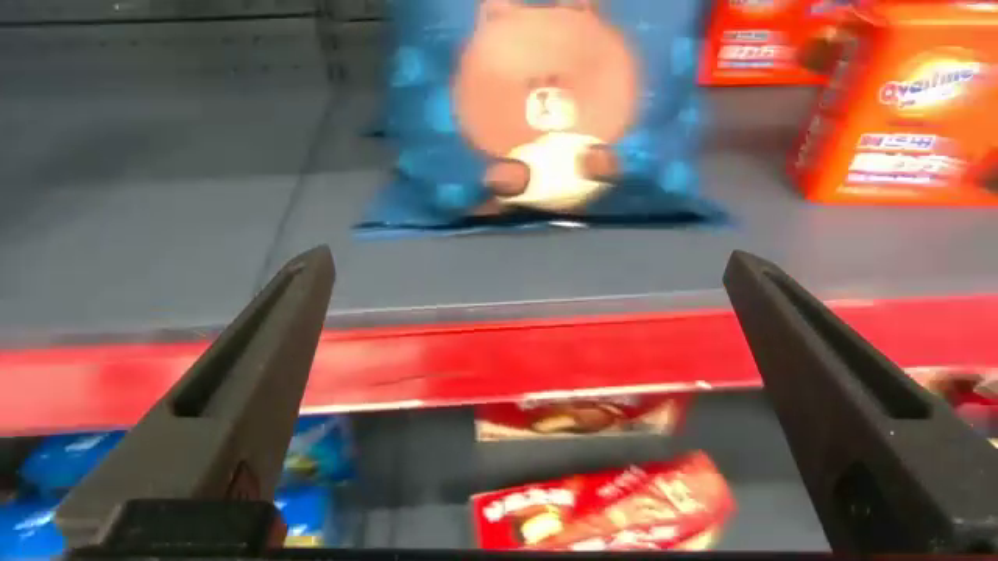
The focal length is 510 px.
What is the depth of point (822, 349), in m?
0.09
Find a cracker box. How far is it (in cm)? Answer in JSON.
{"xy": [895, 147], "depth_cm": 27.6}
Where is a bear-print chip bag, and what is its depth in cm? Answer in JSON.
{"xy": [546, 111], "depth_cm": 24.2}
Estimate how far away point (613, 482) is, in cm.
51.6
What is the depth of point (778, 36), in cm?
42.2
